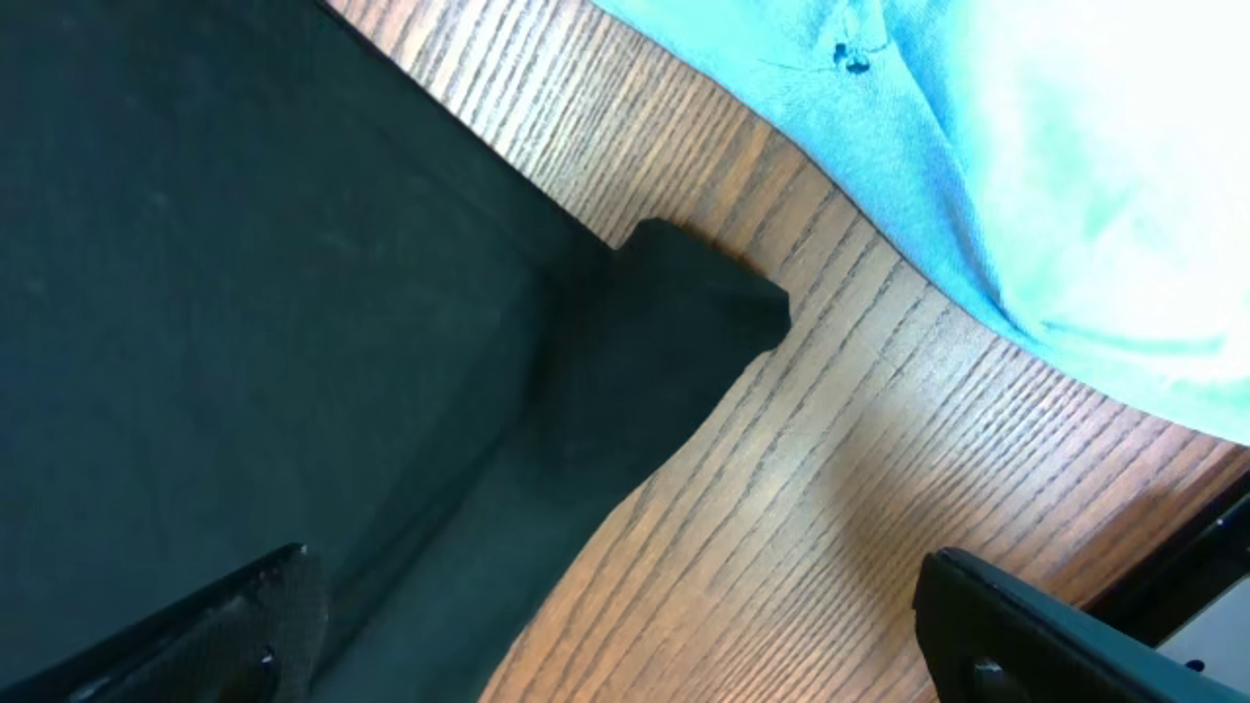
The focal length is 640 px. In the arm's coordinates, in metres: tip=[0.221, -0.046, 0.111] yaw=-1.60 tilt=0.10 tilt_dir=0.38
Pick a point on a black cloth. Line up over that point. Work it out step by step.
Black cloth: at (340, 358)
Where the gripper would land: (635, 341)
Offset right in the picture ≈ -0.102 m
Offset up in the picture ≈ -0.011 m
Picture right, in the arm's axes = (cos(yaw), sin(yaw)) = (cos(-1.60), sin(-1.60)) = (-0.029, -1.000)
Picture up, in the arm's axes = (-sin(yaw), cos(yaw)) = (1.000, -0.029)
Move = offset right · picture right + offset up · picture up = -0.102 · (-0.029, -1.000) + (-0.011) · (1.000, -0.029) = (-0.008, 0.102) m
Target = tip + move = (0.221, -0.046) + (-0.008, 0.102) = (0.213, 0.056) m
Distance to move = √((-0.008)² + 0.102²) = 0.102 m
Lined up to begin with (within 0.02 m)? 0.102 ≥ 0.02, so no
